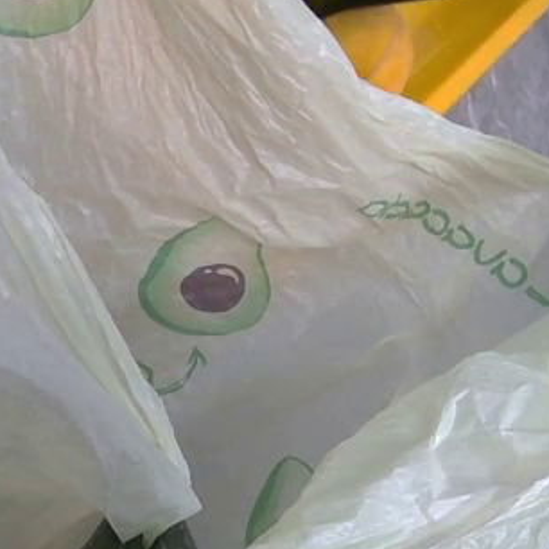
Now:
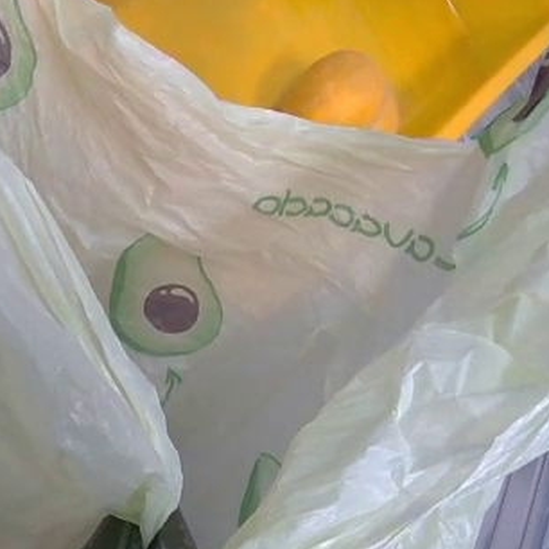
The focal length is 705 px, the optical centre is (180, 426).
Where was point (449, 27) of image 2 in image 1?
out of view
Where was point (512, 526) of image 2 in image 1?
hidden
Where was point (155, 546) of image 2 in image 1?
on the gripper
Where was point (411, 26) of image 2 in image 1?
out of view
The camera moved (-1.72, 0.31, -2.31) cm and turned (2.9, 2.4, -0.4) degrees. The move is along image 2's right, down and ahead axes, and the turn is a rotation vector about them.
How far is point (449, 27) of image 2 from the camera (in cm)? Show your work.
Same point in image 1: out of view, so can't triangulate
Depth by eye ≈ 49.2 cm
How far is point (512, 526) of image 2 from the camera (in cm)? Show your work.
Same point in image 1: hidden, so can't triangulate
Depth by eye ≈ 45.9 cm
